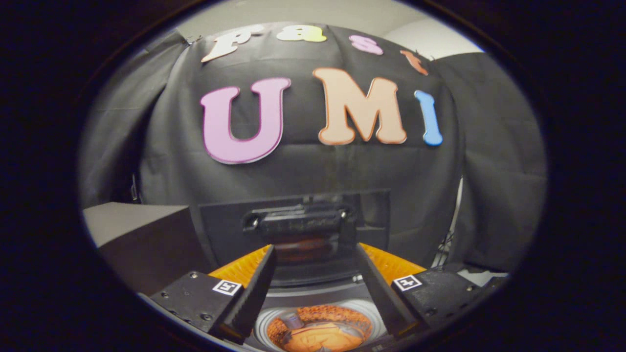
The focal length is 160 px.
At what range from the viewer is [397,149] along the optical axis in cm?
50.1

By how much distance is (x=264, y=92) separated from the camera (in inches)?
15.72

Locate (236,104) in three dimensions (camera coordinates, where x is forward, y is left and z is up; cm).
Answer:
(39.8, 25.2, 27.9)

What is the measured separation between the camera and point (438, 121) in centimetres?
52.8

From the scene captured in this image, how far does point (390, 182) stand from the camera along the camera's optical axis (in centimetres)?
51.5

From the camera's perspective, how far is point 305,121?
437 mm

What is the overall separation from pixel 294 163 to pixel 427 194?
1.817ft

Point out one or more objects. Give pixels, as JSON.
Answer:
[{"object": "raised lid", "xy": [293, 230]}, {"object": "washer drum", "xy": [264, 319]}]

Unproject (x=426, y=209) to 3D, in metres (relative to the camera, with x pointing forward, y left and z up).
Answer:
(0.570, -0.474, -0.134)

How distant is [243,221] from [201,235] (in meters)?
0.403

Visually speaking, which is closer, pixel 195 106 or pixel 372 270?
pixel 372 270

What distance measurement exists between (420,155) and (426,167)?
66 millimetres

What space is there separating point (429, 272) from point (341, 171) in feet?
1.397

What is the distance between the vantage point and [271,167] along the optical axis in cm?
44.8

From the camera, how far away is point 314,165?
1.521 ft

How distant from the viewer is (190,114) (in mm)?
379
